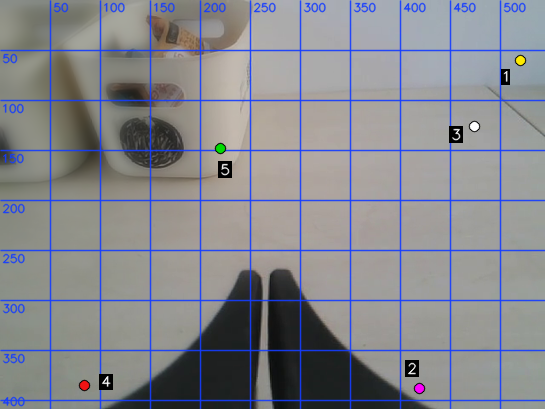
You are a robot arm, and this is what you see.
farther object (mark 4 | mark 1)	mark 1
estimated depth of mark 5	46 centimetres
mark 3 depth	56 centimetres
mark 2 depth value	27 centimetres
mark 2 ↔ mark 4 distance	22 centimetres
